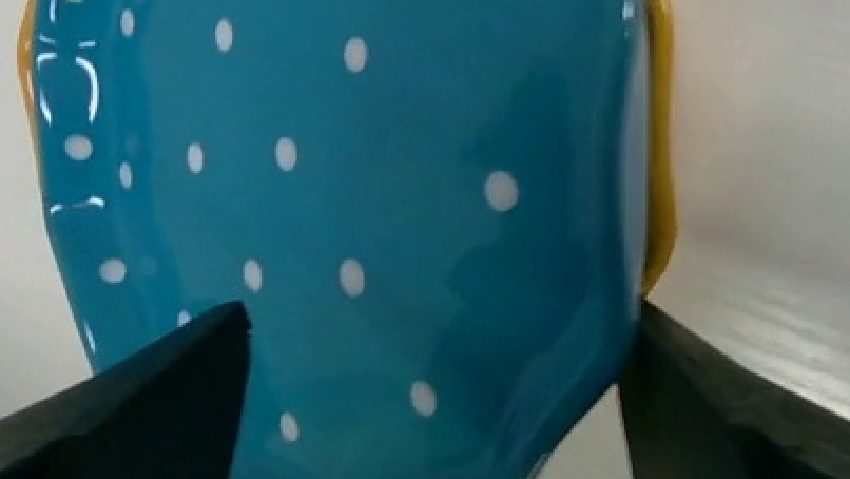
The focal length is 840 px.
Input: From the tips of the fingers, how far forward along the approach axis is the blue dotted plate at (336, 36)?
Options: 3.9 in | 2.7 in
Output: 2.7 in
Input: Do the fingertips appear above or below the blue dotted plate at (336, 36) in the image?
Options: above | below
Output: below
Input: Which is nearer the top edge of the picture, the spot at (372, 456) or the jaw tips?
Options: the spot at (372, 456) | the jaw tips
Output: the jaw tips
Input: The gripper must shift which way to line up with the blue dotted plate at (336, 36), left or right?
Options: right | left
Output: left
